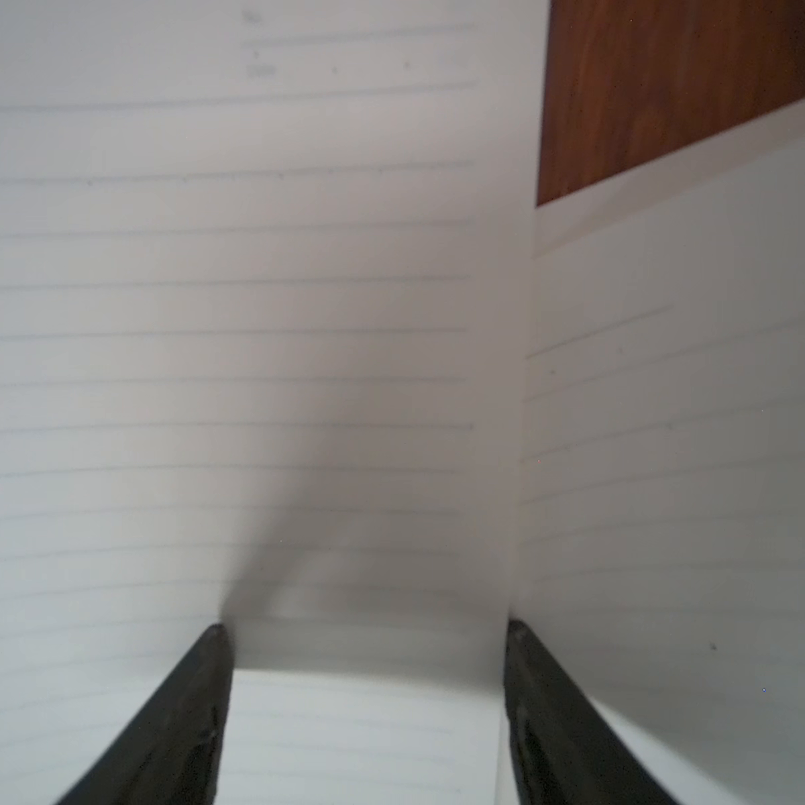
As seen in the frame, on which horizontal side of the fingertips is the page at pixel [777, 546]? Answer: right
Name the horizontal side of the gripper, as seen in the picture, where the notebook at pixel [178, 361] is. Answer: left
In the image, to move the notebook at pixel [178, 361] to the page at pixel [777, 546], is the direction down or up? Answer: down
